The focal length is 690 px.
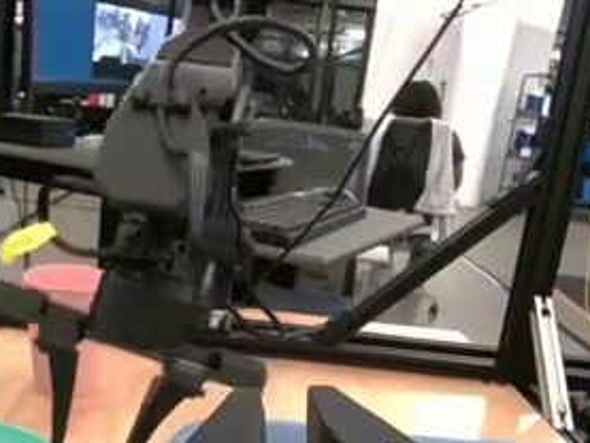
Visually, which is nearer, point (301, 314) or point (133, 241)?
point (133, 241)

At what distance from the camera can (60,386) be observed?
41.4cm

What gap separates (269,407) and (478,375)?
299 mm

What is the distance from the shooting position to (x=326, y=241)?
3.875 ft

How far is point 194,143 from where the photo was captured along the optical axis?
1.266ft

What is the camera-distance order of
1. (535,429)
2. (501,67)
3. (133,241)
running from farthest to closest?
(501,67) → (535,429) → (133,241)

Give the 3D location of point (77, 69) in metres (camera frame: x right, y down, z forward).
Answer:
(-0.426, -0.296, 1.336)

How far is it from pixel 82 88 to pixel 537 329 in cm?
97.2

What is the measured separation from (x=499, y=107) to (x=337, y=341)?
14.463 ft

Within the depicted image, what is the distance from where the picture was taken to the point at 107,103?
1.56 metres

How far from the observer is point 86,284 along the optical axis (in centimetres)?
62.2

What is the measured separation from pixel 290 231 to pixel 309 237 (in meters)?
0.06

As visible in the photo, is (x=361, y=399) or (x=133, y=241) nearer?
(x=133, y=241)

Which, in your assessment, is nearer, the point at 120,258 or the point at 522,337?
the point at 120,258

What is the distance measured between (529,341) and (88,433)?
0.51 m

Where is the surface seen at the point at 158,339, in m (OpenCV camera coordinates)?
(-0.079, 0.068, 0.386)

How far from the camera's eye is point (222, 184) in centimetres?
43.1

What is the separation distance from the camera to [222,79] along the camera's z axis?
413mm

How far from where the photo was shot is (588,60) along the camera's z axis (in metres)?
0.78

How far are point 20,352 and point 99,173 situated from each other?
16.29 inches

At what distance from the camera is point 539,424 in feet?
2.39

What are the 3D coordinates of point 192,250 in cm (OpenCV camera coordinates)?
(-5.9, 1.7, 39.2)

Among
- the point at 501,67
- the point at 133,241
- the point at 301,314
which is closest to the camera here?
the point at 133,241
